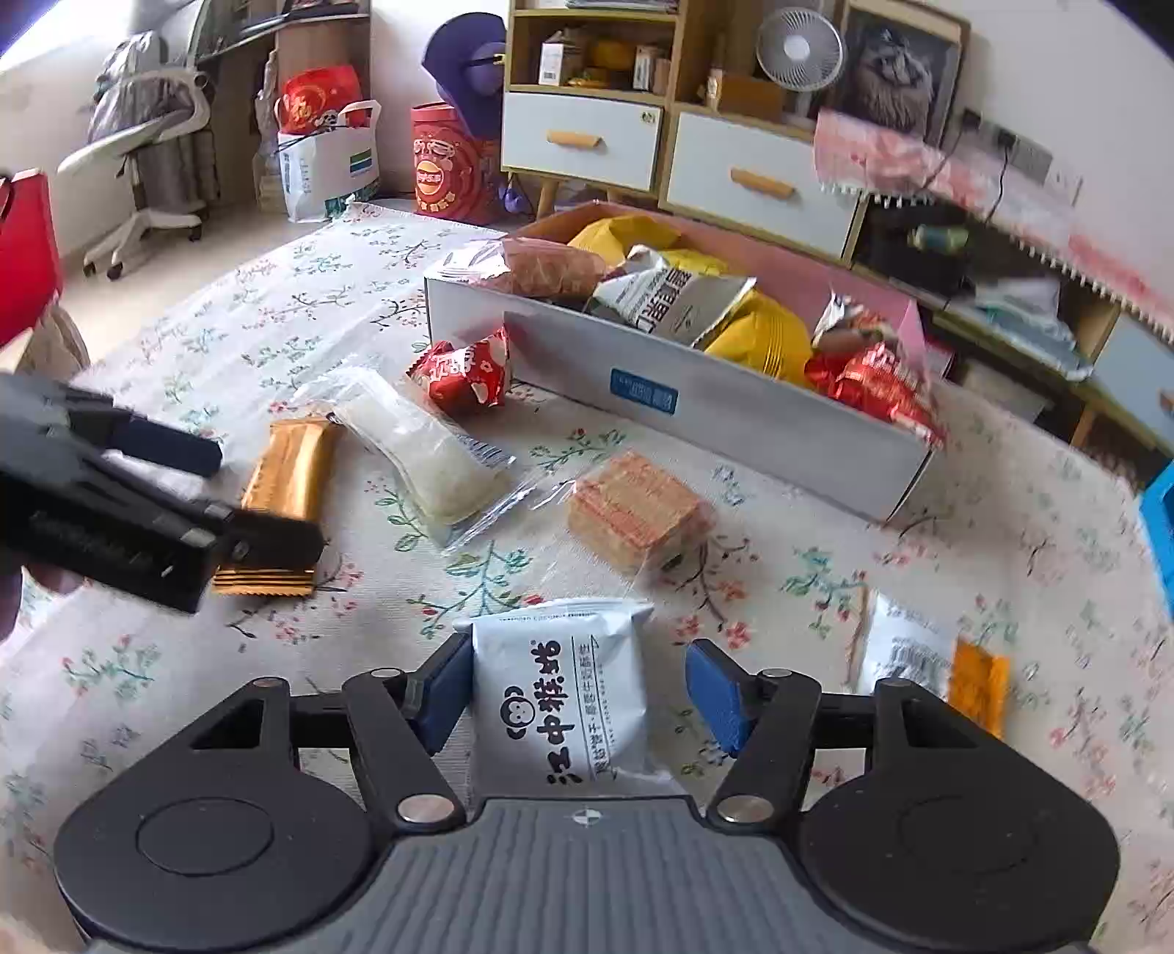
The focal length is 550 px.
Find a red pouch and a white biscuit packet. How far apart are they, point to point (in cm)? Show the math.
Red pouch: at (467, 379), depth ≈ 22.1 cm
White biscuit packet: at (560, 707), depth ≈ 12.4 cm
Gap across the image ≈ 11.3 cm
Depth gap = 22.1 - 12.4 = 9.7 cm
Straight-line distance = √(gap across the image² + depth gap²) = √(11.3² + 9.7²) = 14.9 cm
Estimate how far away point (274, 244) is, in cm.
124.9
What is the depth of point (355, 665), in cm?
16.1
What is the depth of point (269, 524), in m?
0.144
